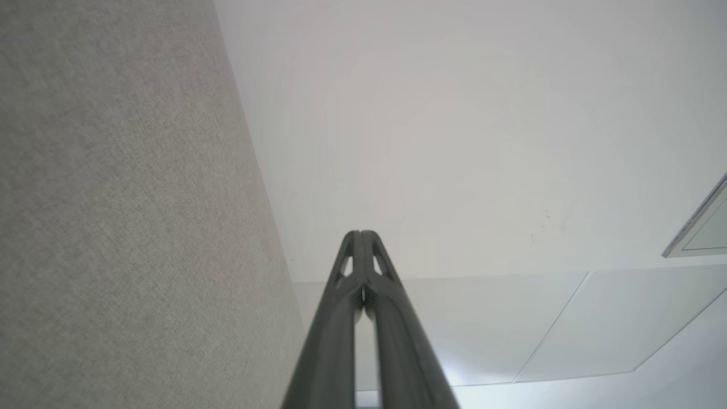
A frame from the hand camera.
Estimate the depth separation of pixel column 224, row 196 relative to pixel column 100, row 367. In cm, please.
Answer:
12.3 centimeters
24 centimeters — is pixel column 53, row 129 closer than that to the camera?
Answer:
yes
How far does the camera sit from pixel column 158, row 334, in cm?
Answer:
17.6 centimeters
